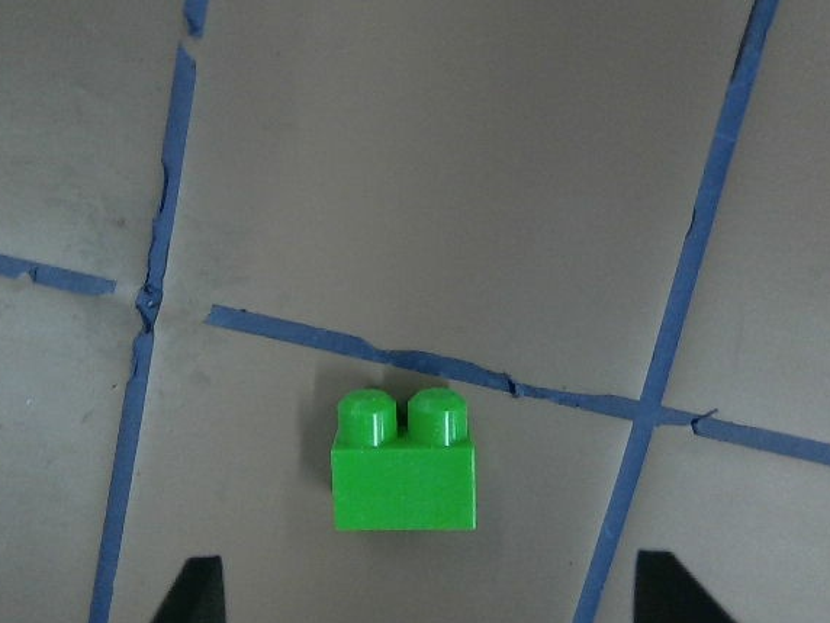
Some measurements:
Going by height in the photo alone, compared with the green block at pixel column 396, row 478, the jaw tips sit lower.
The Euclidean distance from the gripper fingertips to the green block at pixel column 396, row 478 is 13.4 cm.
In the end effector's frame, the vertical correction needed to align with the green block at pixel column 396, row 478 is 2.1 cm down.
